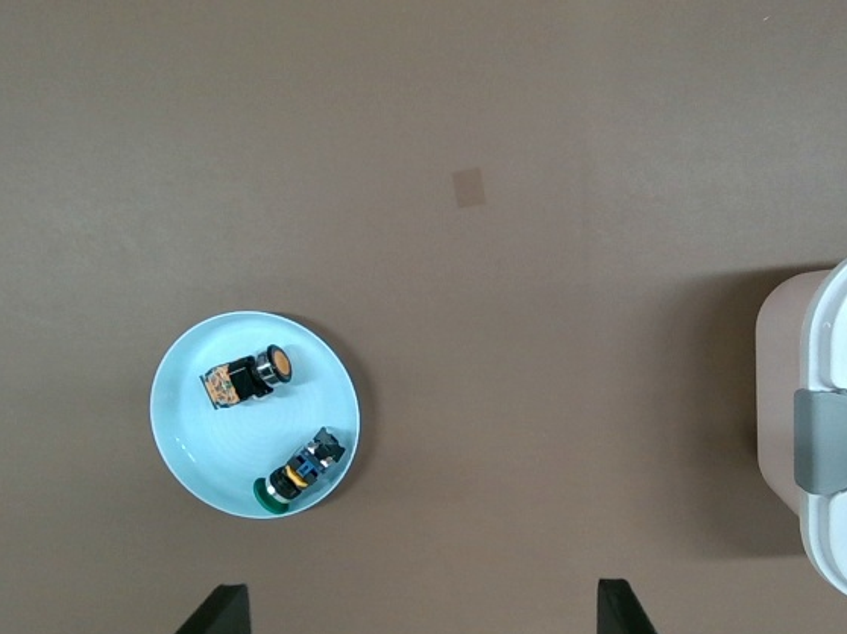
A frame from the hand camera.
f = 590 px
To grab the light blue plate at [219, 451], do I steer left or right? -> Left.
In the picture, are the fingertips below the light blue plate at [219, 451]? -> Yes.
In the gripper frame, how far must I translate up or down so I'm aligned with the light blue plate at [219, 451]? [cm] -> Down: 4.4 centimetres.
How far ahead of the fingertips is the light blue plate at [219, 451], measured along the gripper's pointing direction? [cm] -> 36.7 centimetres.
